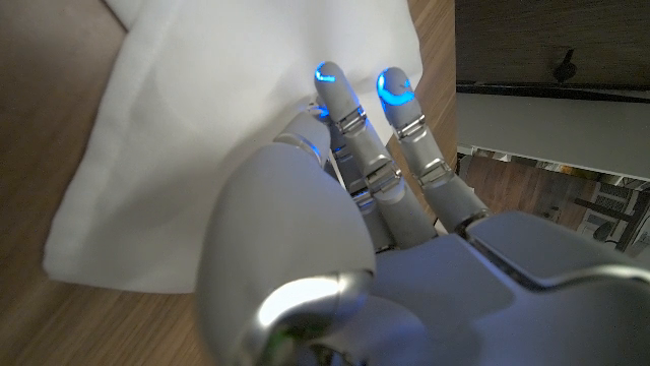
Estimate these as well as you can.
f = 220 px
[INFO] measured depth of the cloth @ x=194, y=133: 4.9 inches
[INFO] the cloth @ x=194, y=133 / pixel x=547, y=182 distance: 32.7 inches
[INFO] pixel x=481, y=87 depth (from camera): 64.0 inches
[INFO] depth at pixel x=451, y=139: 19.2 inches
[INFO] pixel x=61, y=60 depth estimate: 3.9 inches
